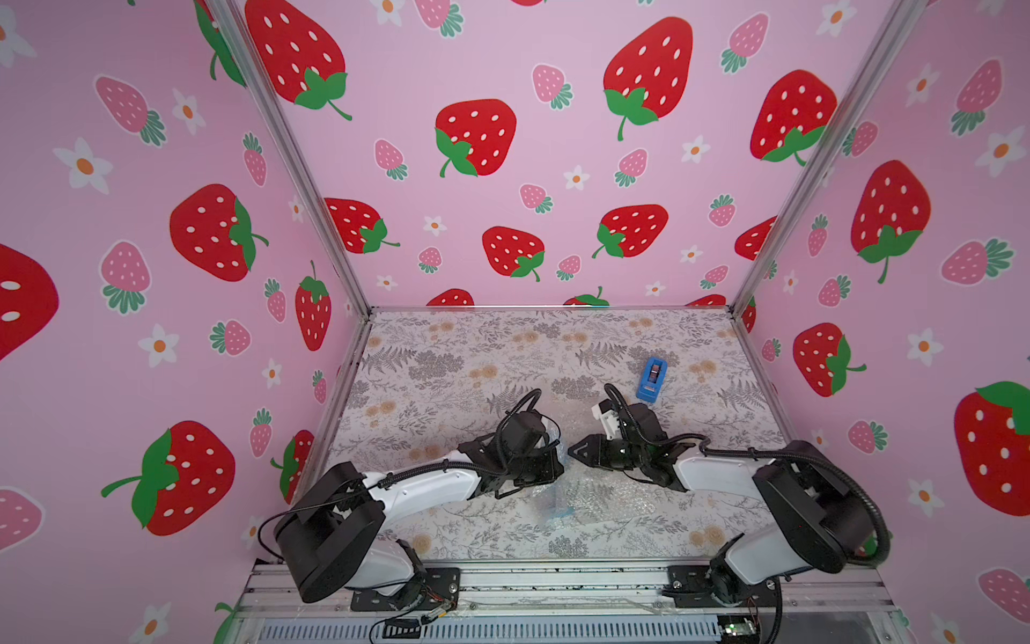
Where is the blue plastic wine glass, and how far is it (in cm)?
(552, 503), 79.4 cm
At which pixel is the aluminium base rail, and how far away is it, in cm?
(498, 601), 74.5 cm
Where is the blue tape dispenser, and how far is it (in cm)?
(653, 374), 102.6 cm
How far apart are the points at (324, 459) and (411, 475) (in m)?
0.556
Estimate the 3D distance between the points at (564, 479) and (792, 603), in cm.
48.1
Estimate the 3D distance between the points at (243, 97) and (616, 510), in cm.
113.4
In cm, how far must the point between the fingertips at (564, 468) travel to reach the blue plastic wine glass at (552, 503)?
7.6
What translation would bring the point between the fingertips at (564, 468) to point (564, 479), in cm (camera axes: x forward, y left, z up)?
5.4, -0.5, -4.1
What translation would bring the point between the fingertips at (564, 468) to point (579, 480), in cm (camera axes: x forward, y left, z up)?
5.5, -3.9, -4.3
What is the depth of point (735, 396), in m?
1.041
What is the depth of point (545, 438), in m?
0.688
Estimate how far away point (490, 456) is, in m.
0.655
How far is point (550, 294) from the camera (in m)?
1.236
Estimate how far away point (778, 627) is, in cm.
69.6
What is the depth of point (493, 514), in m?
0.847
